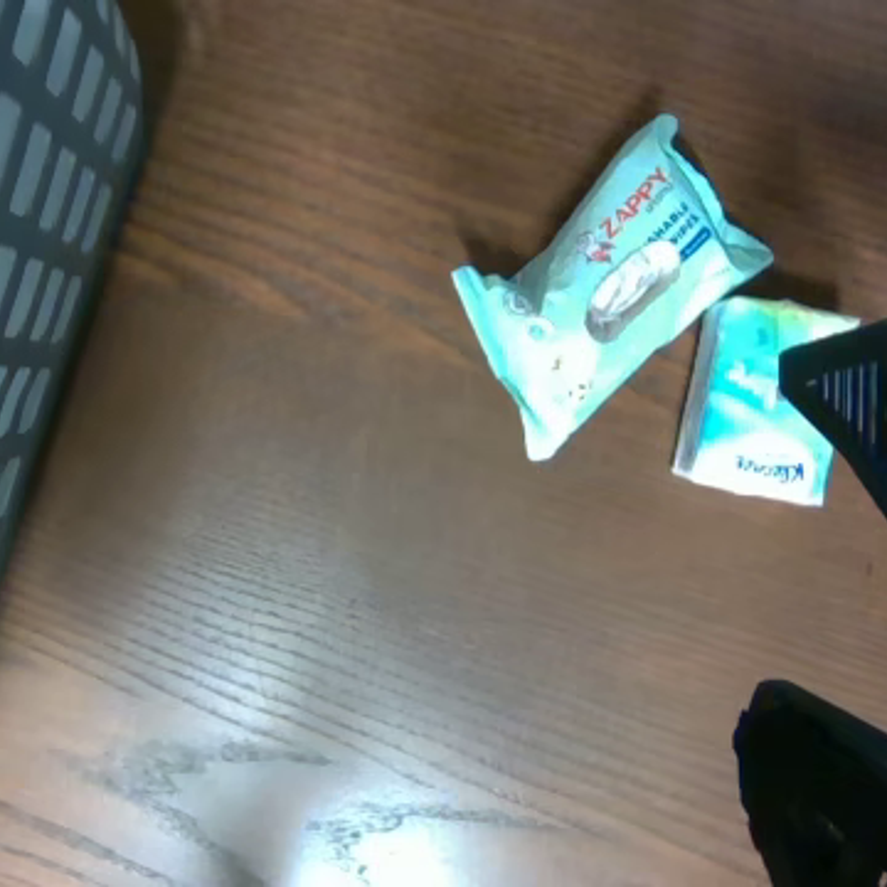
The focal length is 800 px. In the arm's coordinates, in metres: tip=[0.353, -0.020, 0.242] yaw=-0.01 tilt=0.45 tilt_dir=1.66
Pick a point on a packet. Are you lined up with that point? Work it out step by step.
Packet: at (644, 259)
Where the gripper would land: (373, 520)
Offset right in the image ≈ 0.101 m
Offset up in the image ≈ 0.103 m
Image right, in the arm's axes = (cos(yaw), sin(yaw)) = (cos(-0.01), sin(-0.01)) = (1.000, -0.010)
Image up, in the arm's axes = (-sin(yaw), cos(yaw)) = (0.010, 1.000)
Move = offset right · image right + offset up · image up = 0.101 · (1.000, -0.010) + 0.103 · (0.010, 1.000) = (0.102, 0.102) m
New position = tip + move = (0.353, -0.020) + (0.102, 0.102) = (0.455, 0.082) m
Distance to move = √(0.102² + 0.102²) = 0.144 m
Lined up (within 0.02 m)? 0.144 ≥ 0.02, so no
